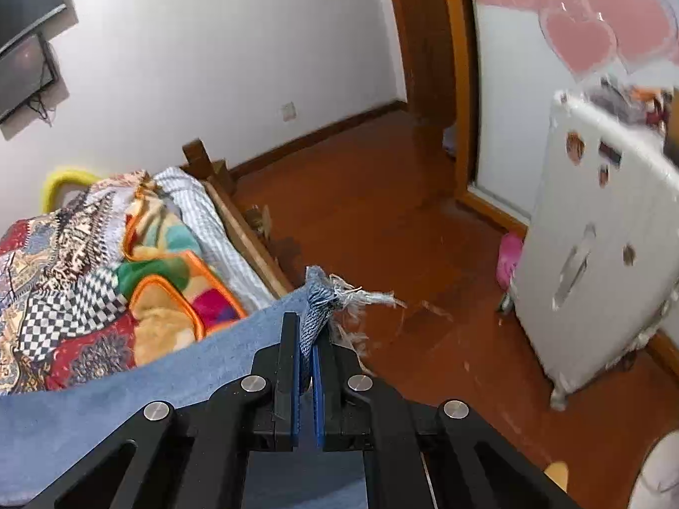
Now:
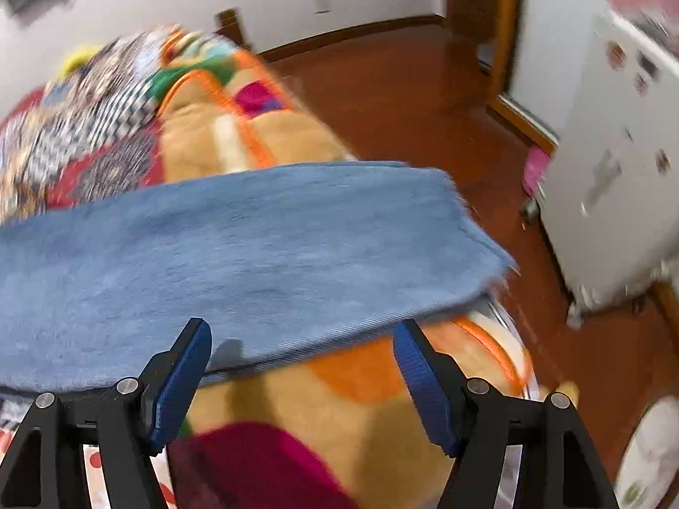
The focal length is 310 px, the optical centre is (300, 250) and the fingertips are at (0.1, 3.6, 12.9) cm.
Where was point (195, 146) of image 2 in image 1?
[162, 352]
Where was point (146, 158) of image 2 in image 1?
[125, 362]
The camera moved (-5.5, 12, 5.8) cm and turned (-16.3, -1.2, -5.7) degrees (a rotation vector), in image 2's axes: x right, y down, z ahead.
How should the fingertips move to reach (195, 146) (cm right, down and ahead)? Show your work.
Same point in image 1: (162, 352)
Lens distortion: too large to triangulate
Estimated depth ≈ 25.8 cm
Right of the camera ≈ -9.6 cm
Down from the camera ≈ -9.4 cm
Offset = (right, down, depth) − fingertips = (-9.6, -9.4, 25.8) − (0.1, 3.6, 12.9) = (-9.7, -13.0, 12.9) cm
Between the fingers? no
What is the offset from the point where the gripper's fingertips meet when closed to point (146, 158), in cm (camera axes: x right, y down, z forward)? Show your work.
Same point in image 1: (125, 362)
Lens distortion: too large to triangulate
Estimated depth ≈ 27.7 cm
Right of the camera ≈ -15.7 cm
Down from the camera ≈ -9.3 cm
Offset = (right, down, depth) − fingertips = (-15.7, -9.3, 27.7) − (0.1, 3.6, 12.9) = (-15.8, -12.9, 14.8) cm
Between the fingers? no
